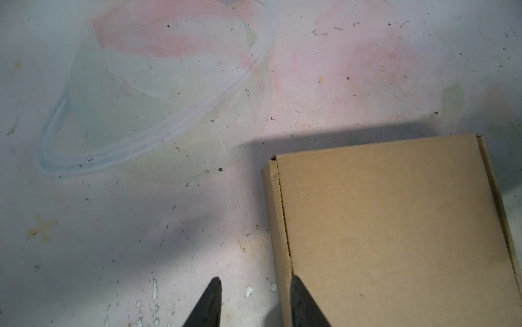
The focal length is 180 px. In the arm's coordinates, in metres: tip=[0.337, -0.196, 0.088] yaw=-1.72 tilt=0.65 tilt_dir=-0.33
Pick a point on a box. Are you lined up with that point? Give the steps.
Box: pixel (395, 226)
Where the gripper would land if it went straight down: (240, 252)
Offset right in the image ≈ 0.123 m
Offset up in the image ≈ 0.024 m
Image right, in the arm's axes = (cos(yaw), sin(yaw)) = (cos(-1.72), sin(-1.72)) = (-0.149, -0.989)
Image up, in the arm's axes = (-sin(yaw), cos(yaw)) = (0.989, -0.149)
Move = offset right × image right + offset up × image up = 0.123 × (-0.149, -0.989) + 0.024 × (0.989, -0.149) = (0.005, -0.125) m
Goal = tip + move = (0.337, -0.196) + (0.005, -0.125) = (0.342, -0.321) m
Length of the move = √(0.005² + (-0.125)²) = 0.125 m
Lined up (within 0.02 m)? 0.125 ≥ 0.02, so no
